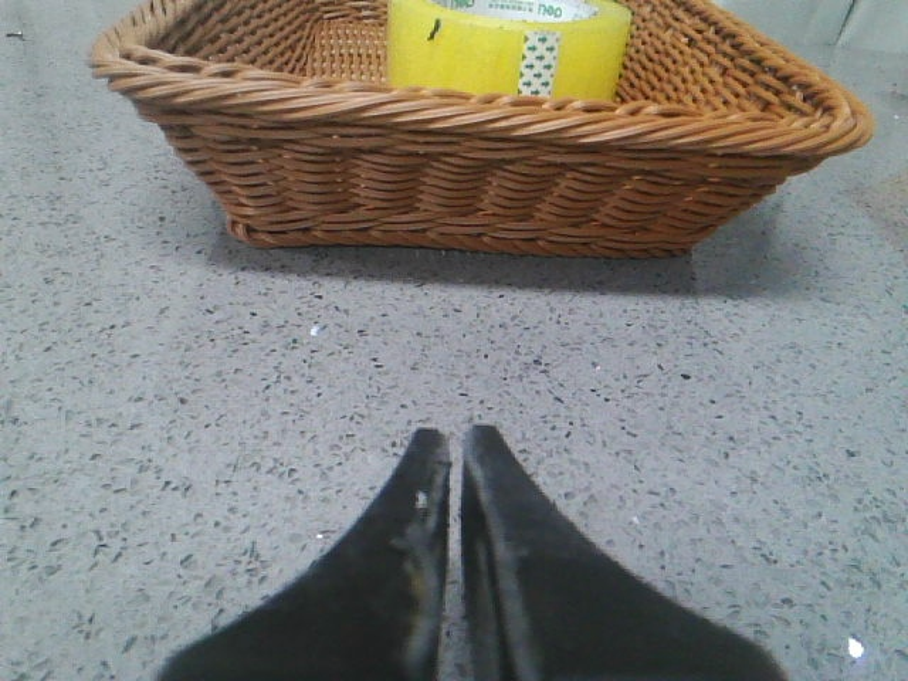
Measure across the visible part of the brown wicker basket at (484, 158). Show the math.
True size ≈ 21.2 cm
Edges: (162, 128), (871, 128)
Apparent size = 871 - 162 = 709 px
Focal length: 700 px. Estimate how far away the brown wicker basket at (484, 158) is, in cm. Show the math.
Depth = focal length × true size / apparent size = 700 × 21.2 / 709 = 20.9 cm
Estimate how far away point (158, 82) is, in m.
0.186
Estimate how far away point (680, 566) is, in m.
0.157
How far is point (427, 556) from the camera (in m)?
0.072
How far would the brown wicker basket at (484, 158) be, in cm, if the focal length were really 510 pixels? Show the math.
Depth = focal length × true size / apparent size = 510 × 21.2 / 709 = 15.2 cm
